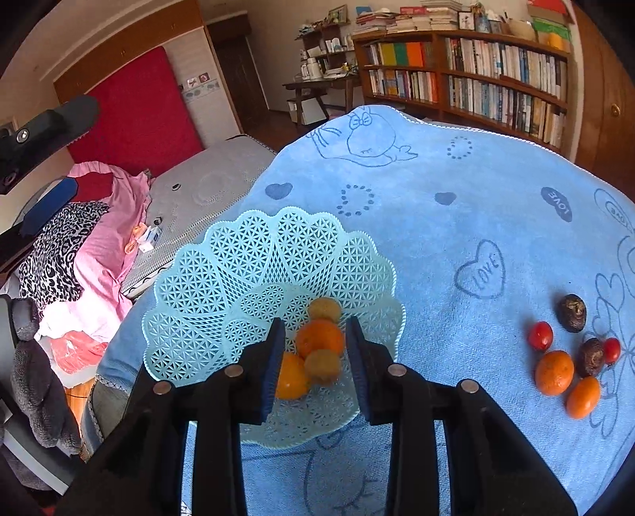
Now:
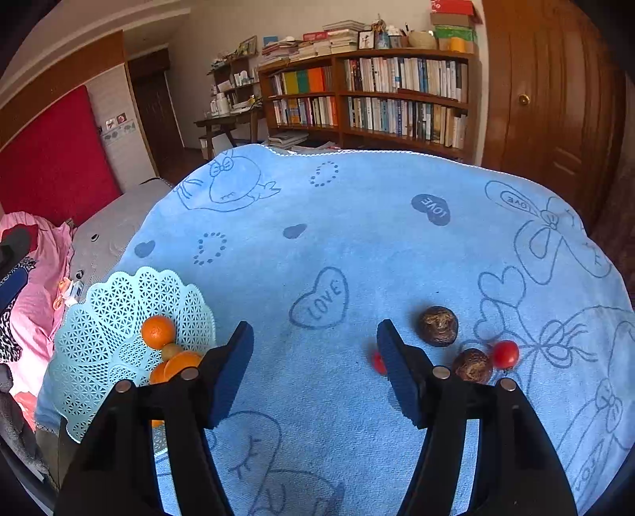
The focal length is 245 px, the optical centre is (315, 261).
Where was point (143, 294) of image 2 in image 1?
[282, 238]
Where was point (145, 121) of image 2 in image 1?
[228, 81]
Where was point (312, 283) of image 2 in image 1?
[474, 252]
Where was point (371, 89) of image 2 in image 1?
[473, 71]
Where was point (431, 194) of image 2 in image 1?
[555, 189]
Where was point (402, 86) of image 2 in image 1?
[503, 73]
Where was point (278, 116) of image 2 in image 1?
[374, 86]
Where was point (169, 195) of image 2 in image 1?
[300, 141]
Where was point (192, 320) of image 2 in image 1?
[351, 272]
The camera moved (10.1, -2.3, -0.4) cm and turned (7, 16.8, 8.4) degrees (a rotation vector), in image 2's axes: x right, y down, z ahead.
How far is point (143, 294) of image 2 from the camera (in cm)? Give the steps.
In image 1: (282, 238)
Lens distortion: too large to triangulate
Estimated depth ≈ 23.9 cm
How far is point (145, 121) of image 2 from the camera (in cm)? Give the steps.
In image 1: (228, 81)
Lens distortion: too large to triangulate
Estimated depth ≈ 353.9 cm
